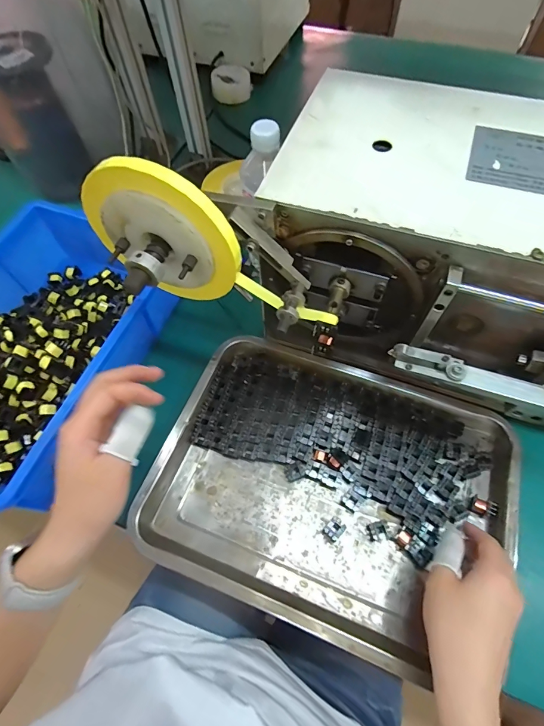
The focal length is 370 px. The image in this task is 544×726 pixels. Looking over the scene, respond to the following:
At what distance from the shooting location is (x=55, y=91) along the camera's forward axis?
564mm

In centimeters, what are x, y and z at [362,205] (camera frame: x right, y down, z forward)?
(7.3, -12.7, 29.5)

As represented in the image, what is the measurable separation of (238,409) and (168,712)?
29.4 centimetres

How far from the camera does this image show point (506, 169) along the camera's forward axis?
310mm

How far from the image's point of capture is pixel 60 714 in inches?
11.25

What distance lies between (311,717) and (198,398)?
363 mm

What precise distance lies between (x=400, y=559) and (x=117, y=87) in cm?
78.7

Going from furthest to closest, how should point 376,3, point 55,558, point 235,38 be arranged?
point 376,3 > point 235,38 > point 55,558

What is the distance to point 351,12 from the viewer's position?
1924 millimetres

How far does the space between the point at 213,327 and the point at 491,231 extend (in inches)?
14.37

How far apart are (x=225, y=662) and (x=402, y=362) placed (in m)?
0.382

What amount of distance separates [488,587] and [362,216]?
32.2cm

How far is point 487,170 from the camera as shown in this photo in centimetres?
31.0

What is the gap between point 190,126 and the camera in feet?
2.081

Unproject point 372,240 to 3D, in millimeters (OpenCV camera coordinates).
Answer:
(82, -100, 299)

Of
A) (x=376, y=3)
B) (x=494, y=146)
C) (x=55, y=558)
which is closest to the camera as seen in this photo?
(x=55, y=558)

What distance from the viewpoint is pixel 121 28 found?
54.0cm

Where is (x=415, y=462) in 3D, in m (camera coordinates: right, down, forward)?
(0.166, 0.115, 0.425)

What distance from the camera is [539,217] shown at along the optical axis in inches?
11.25

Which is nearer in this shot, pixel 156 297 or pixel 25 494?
pixel 25 494

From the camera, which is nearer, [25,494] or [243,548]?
[25,494]

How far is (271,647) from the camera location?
1.515ft

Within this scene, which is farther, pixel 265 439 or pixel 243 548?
pixel 265 439
